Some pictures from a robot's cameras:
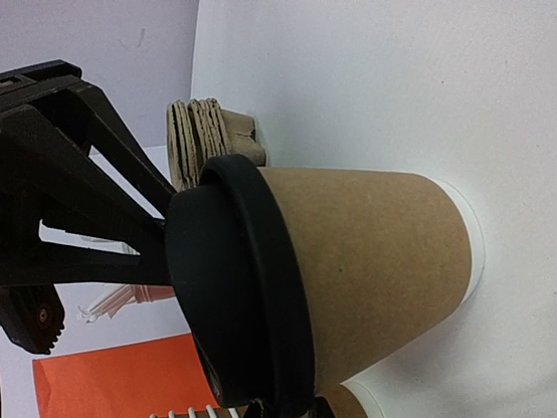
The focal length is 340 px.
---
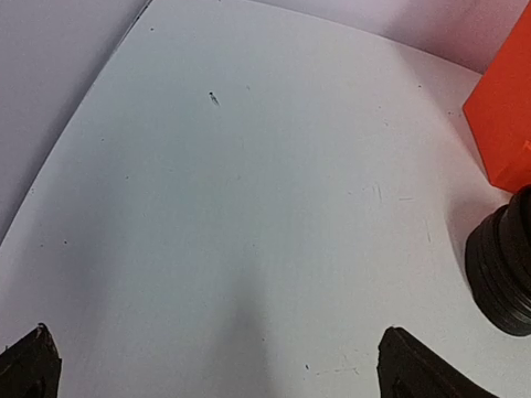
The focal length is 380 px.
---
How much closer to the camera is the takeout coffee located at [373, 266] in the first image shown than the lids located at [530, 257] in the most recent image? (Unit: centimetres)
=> 7.5 centimeters
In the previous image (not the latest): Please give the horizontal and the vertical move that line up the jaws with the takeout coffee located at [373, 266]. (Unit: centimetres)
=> Right by 2.2 centimeters; up by 4.1 centimeters
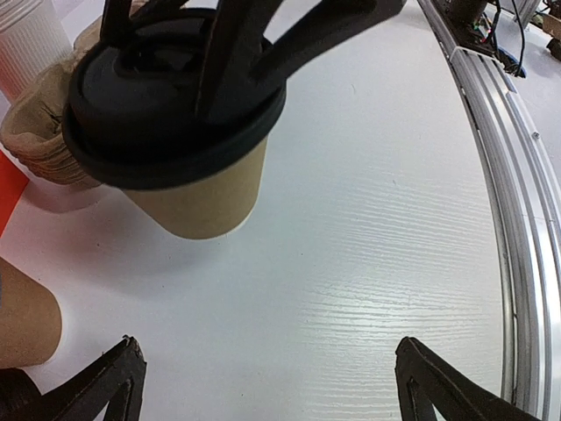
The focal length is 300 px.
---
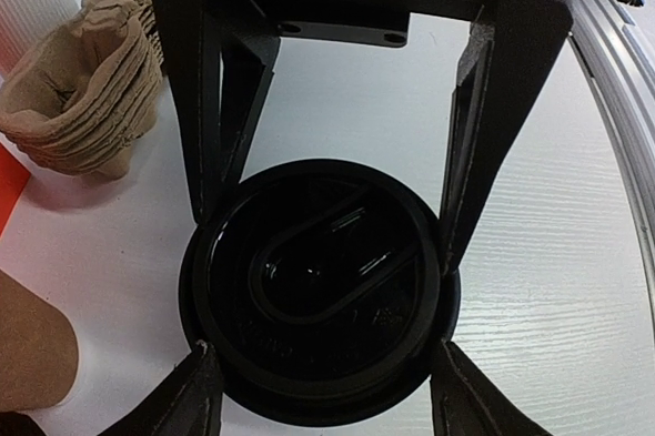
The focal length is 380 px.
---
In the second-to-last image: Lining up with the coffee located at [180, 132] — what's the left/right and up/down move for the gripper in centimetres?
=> Left by 2.5 centimeters; up by 7.2 centimeters
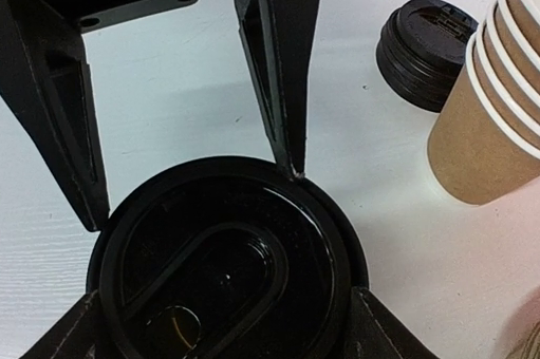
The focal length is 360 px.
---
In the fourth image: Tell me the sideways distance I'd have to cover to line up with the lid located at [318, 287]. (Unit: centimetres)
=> Left by 0.3 centimeters
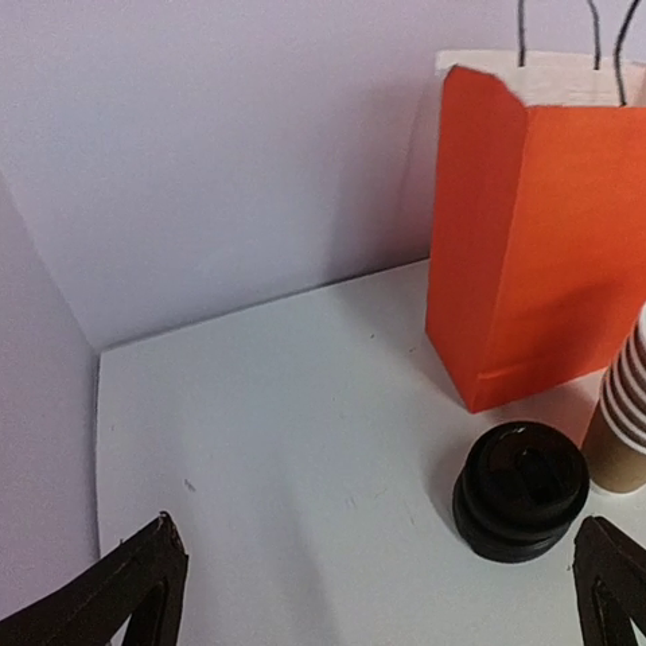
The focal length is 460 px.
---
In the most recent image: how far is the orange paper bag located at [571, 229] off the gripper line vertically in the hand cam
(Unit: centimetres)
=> Up by 2.2 centimeters
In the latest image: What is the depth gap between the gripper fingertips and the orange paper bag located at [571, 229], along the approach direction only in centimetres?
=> 20.2 centimeters
